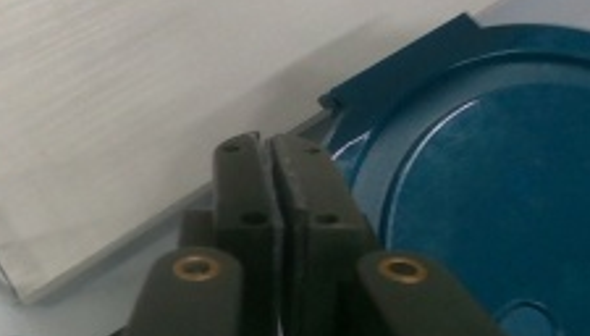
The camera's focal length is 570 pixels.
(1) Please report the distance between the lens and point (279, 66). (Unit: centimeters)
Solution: 22
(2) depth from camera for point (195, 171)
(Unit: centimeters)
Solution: 19
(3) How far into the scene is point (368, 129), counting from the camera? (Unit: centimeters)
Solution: 15
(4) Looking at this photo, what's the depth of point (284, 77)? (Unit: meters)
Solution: 0.21
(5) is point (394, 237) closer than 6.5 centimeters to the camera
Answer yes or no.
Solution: no
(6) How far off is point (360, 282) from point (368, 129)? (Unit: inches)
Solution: 3
